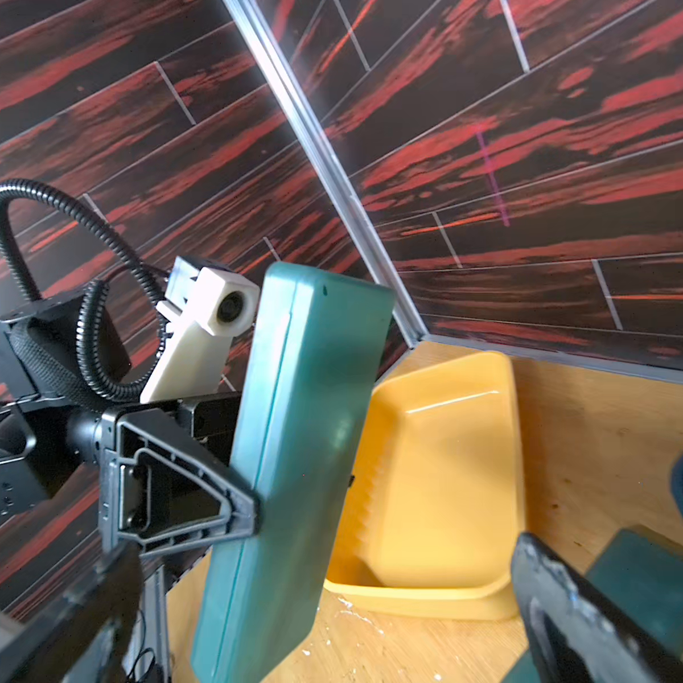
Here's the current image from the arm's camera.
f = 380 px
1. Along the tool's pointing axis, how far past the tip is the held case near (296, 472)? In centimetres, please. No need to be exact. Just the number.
7
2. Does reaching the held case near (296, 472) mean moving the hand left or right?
left
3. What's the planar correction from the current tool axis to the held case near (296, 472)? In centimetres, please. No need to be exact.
left 1 and down 4
